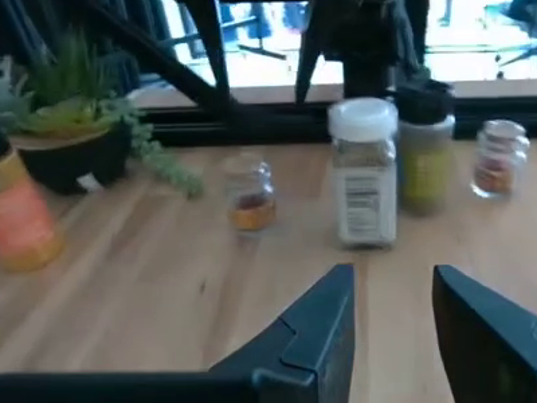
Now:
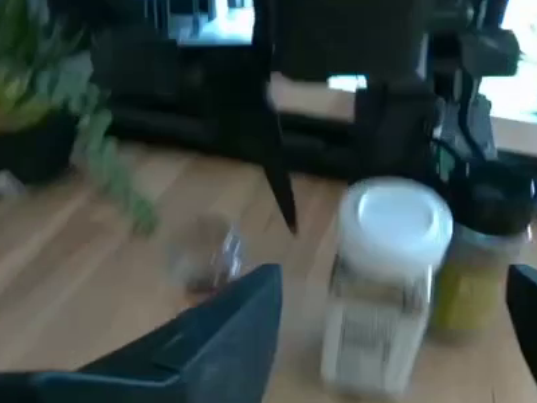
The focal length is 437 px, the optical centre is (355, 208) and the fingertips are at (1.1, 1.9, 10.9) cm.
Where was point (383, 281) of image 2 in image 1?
[363, 149]
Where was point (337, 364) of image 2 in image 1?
[348, 223]
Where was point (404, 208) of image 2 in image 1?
[368, 105]
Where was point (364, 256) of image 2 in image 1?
[348, 133]
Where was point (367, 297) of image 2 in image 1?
[356, 165]
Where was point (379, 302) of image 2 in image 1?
[364, 166]
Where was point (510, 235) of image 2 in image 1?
[440, 120]
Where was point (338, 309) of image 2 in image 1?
[341, 178]
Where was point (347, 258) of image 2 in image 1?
[338, 139]
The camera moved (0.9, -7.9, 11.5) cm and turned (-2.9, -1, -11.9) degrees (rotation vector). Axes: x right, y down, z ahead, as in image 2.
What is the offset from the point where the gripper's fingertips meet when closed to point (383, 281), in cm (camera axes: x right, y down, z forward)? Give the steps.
In image 1: (363, 149)
Lens distortion: small
With the camera's turn undone = (363, 149) rotated by (2.9, 1, 11.9) degrees = (385, 130)
Disparity in y = 130 - 281 = -151 px
Pixels from centre = 130 - 208 = -78 px
Depth = (focal length × move down - pixels from centre × move ahead) / disparity = (437 × (-7.9) - (-78) × 11.5) / (-151) = (-3452.3 - (-897)) / (-151) = -2555.3 / (-151) = 16.9 cm
Right of the camera = (x - centre x) × depth / focal length = (383 - 355) × 16.9 / 437 = 1.1 cm
Down from the camera = (y - centre y) × depth / focal length = (281 - 208) × 16.9 / 437 = 2.8 cm
From the fingertips = (right, down, depth) - fingertips = (1.1, 2.8, 16.9) - (1.1, 1.9, 10.9) = (0.0, 0.9, 6.0) cm
Between the fingers? no
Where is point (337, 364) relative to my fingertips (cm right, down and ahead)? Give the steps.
In image 1: (348, 223)
Lens distortion: small
With the camera's turn undone = (348, 223) rotated by (2.9, 1, 11.9) degrees = (355, 200)
Disparity in y = 200 - 364 = -164 px
Pixels from centre = 200 - 208 = -8 px
Depth = (focal length × move down - pixels from centre × move ahead) / disparity = (437 × (-7.9) - (-8) × 11.5) / (-164) = (-3452.3 - (-92)) / (-164) = -3360.3 / (-164) = 20.5 cm
Right of the camera = (x - centre x) × depth / focal length = (337 - 355) × 20.5 / 437 = -0.8 cm
Down from the camera = (y - centre y) × depth / focal length = (364 - 208) × 20.5 / 437 = 7.3 cm
From the fingertips = (right, down, depth) - fingertips = (-0.8, 7.3, 20.5) - (1.1, 1.9, 10.9) = (-1.9, 5.4, 9.6) cm
Between the fingers? no
